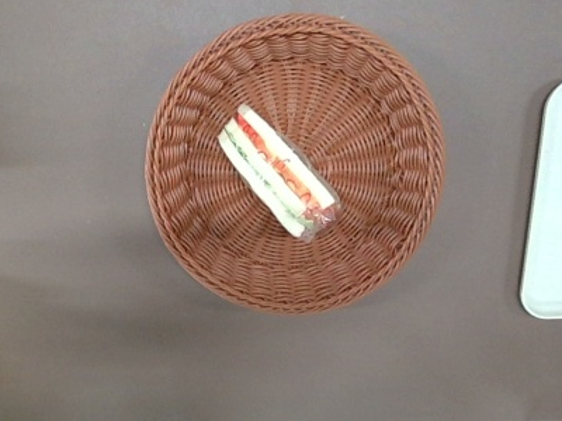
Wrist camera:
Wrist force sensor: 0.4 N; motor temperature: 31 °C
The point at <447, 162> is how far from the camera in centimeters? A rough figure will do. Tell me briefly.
Close to 60cm.
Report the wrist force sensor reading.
The wrist force sensor reads 0.4 N.
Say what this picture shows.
A wrapped sandwich-like item lies in a round brown wicker basket on a grey surface, with part of a pale tray at the right edge.
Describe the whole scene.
A round, brown woven basket sits on a plain grey surface, seen from above. Inside it is a single item that looks like a sandwich in clear wrapping, with pale, orange-red and green layers. Part of a pale, round-cornered tray-like object shows at the right edge.
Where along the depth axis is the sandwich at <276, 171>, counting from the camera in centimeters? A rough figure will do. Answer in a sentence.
The camera is 51cm from the sandwich at <276, 171>.
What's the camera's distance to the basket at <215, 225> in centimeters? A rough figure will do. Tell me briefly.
59cm or so.
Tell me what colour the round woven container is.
The round woven container is reddish-brown.
